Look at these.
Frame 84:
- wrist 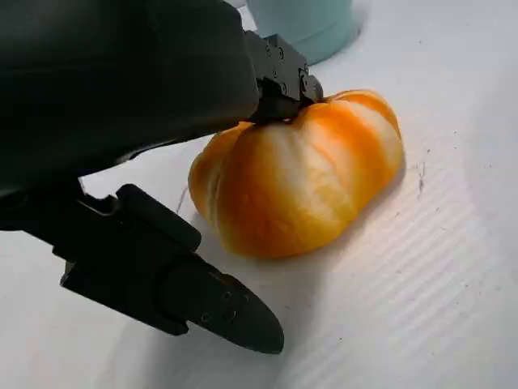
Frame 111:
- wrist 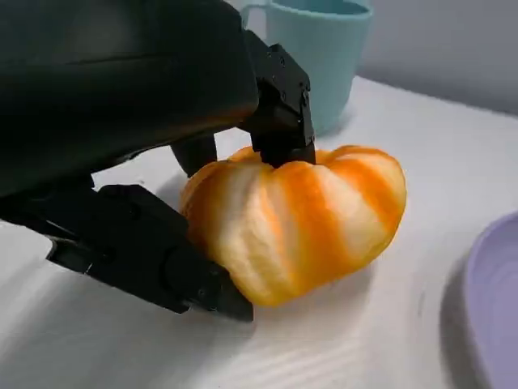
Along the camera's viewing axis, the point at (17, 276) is 15.6 centimetres out.
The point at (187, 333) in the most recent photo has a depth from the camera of 13.9 centimetres.
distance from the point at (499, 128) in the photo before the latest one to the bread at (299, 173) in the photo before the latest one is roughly 9.1 centimetres
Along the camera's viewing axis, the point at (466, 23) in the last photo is 31.9 centimetres out.
